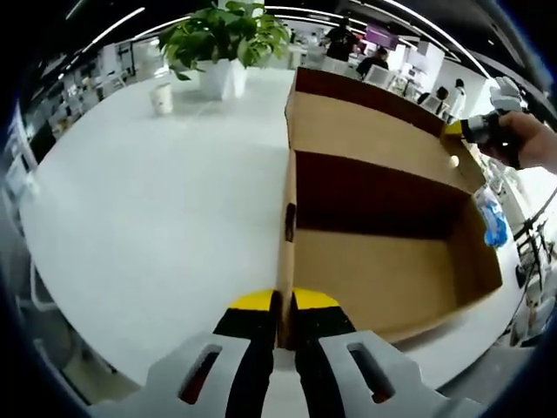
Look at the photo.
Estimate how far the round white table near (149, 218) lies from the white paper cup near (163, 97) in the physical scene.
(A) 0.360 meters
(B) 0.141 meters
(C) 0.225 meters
(A) 0.360 meters
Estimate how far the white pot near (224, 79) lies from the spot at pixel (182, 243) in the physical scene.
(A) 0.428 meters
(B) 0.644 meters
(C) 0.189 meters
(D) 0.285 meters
(A) 0.428 meters
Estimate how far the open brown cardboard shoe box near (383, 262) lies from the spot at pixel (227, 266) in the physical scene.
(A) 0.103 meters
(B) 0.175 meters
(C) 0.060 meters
(B) 0.175 meters
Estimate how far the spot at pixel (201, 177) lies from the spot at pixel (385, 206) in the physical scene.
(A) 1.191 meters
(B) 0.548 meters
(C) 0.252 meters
(C) 0.252 meters
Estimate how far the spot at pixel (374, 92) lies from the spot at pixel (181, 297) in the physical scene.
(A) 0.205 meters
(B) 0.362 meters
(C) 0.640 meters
(B) 0.362 meters
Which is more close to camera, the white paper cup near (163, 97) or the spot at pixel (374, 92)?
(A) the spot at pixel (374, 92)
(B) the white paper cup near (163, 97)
(A) the spot at pixel (374, 92)
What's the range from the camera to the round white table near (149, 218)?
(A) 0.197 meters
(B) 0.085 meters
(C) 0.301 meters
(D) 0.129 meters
(A) 0.197 meters
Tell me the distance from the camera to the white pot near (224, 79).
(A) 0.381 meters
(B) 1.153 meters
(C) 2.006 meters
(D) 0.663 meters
(A) 0.381 meters
